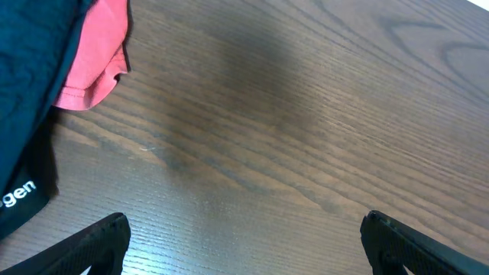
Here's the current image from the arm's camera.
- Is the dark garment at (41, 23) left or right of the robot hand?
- Left
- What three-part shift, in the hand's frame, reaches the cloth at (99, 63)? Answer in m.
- 0.123 m to the left; 0.037 m up; 0.143 m forward
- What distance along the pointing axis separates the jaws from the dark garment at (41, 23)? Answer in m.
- About 0.122 m
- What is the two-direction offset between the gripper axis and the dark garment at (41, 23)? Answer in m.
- 0.146 m to the left; 0.069 m up
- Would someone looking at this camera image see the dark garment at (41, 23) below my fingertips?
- No
